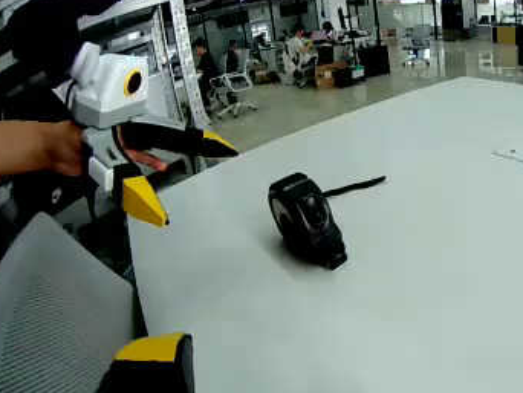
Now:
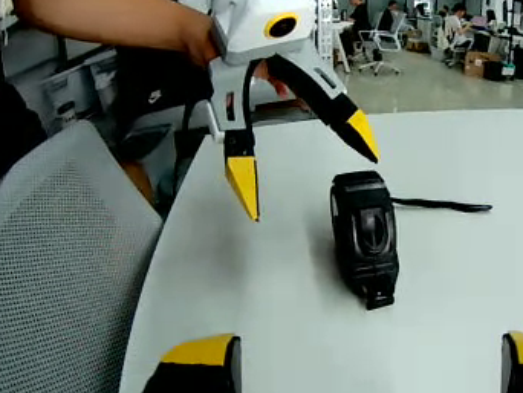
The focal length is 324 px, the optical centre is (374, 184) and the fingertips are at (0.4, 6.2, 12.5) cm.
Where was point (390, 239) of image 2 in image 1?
[328, 213]
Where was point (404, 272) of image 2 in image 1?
[343, 238]
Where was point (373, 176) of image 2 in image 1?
[299, 175]
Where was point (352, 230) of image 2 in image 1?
[300, 213]
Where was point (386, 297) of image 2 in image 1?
[341, 254]
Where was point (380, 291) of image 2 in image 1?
[335, 252]
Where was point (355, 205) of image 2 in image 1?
[296, 196]
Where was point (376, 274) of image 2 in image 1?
[328, 241]
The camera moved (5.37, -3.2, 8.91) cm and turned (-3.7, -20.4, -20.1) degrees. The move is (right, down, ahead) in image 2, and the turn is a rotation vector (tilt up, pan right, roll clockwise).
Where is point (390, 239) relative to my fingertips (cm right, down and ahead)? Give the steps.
Same point in image 1: (328, 213)
Lens distortion: small
With the camera's turn undone = (328, 213) rotated by (3.7, 20.4, 20.1) degrees = (439, 195)
Parallax in x = 439 - 390 = 49 px
Pixels from centre = 439 - 374 = 65 px
Depth = (focal length · move right - pixels from centre · move ahead) / parallax = (324 · 5.37 - 65 · 8.91) / 49 = (1739.88 - 579.15) / 49 = 1160.73 / 49 = 23.7 cm
Right of the camera = (x - centre x) · depth / focal length = (390 - 374) · 23.7 / 324 = 1.2 cm
Down from the camera = (y - centre y) · depth / focal length = (239 - 184) · 23.7 / 324 = 4.0 cm
Offset = (right, down, depth) - fingertips = (1.2, 4.0, 23.7) - (0.4, 6.2, 12.5) = (0.8, -2.2, 11.2) cm
Is that point where the fingertips would close? no
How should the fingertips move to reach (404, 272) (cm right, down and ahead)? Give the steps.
Same point in image 1: (343, 238)
Lens distortion: small
With the camera's turn undone = (343, 238) rotated by (3.7, 20.4, 20.1) degrees = (444, 224)
Parallax in y = 224 - 272 = -48 px
Pixels from centre = 224 - 184 = 40 px
Depth = (focal length · move down - pixels from centre · move ahead) / parallax = (324 · (-3.2) - 40 · 8.91) / (-48) = (-1036.8 - 356.4) / (-48) = -1393.2 / (-48) = 29.0 cm
Right of the camera ≈ 2.8 cm
Down from the camera ≈ 8.1 cm
Offset = (right, down, depth) - fingertips = (2.8, 8.1, 29.0) - (0.4, 6.2, 12.5) = (2.4, 1.9, 16.5) cm
Is that point where the fingertips would close? no
